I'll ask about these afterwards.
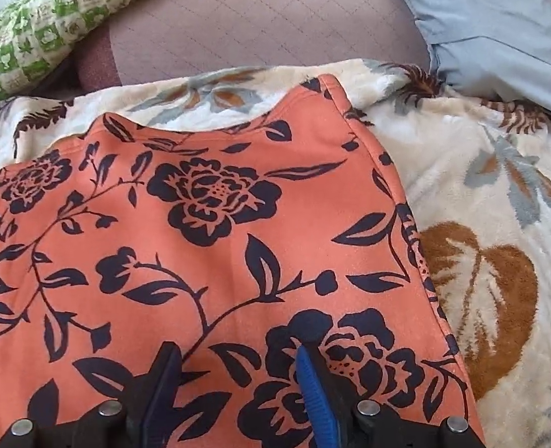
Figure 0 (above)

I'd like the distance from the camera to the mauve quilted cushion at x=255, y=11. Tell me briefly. Close to 35.8 centimeters.
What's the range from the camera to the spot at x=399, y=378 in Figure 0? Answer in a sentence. I'd say 10.6 centimeters.
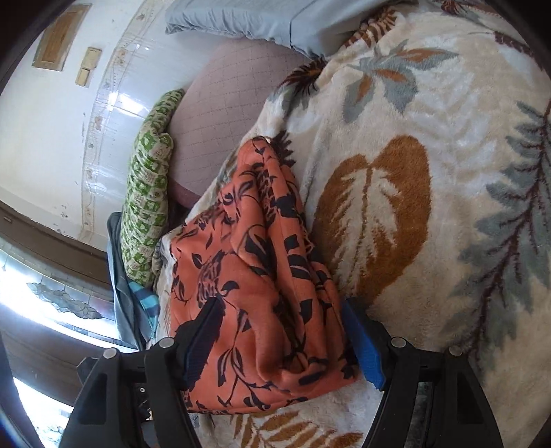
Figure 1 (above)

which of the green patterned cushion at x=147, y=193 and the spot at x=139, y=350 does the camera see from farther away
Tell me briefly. Probably the spot at x=139, y=350.
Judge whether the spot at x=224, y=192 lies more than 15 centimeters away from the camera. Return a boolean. true
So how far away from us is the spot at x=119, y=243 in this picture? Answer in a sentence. It's about 63.4 centimeters away.
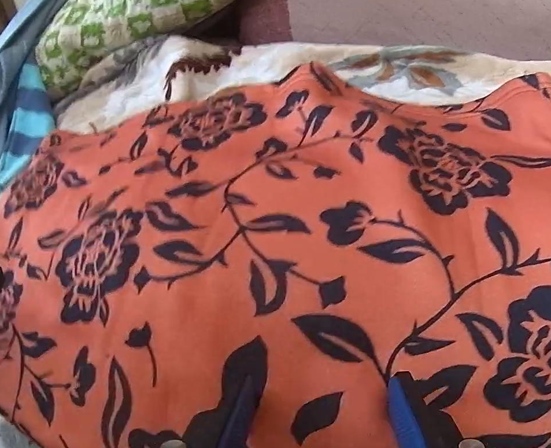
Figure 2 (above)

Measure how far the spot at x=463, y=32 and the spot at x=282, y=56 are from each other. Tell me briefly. 22.8 centimeters
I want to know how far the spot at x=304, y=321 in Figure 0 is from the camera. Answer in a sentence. Its depth is about 12.9 centimeters.
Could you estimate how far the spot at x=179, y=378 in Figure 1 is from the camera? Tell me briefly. Depth: 6.1 centimeters.
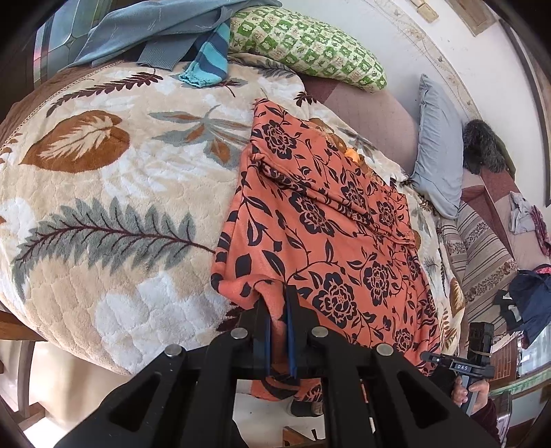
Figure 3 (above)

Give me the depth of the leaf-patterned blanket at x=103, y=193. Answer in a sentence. I'd estimate 15.7 centimeters.
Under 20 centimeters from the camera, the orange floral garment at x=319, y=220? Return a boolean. false
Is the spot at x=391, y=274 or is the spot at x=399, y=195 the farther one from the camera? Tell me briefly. The spot at x=399, y=195, I'd say.
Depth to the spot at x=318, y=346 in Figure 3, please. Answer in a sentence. It's 7.1 centimeters away.
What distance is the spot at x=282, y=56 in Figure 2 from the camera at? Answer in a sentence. It's roughly 38.8 centimeters from the lens.
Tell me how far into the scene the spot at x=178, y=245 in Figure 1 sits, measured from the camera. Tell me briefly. Roughly 30.3 centimeters from the viewpoint.
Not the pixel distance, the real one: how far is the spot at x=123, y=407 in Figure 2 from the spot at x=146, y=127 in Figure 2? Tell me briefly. Around 22.3 centimeters.
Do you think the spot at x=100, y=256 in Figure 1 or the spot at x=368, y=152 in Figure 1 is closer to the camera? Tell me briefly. The spot at x=368, y=152 in Figure 1.
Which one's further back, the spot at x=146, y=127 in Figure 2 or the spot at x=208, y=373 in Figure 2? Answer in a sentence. The spot at x=146, y=127 in Figure 2 is more distant.
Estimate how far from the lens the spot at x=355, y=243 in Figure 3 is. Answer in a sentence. That's 31.7 centimeters.
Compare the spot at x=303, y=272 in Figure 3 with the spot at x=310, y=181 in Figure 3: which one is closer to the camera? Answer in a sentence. The spot at x=303, y=272 in Figure 3 is in front.
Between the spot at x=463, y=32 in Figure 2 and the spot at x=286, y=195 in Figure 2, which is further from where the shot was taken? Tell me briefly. Farther: the spot at x=463, y=32 in Figure 2
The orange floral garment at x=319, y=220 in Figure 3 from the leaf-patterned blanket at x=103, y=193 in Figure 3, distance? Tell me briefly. Straight line: 27.7 centimeters.
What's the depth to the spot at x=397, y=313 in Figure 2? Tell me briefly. Roughly 13.1 centimeters.
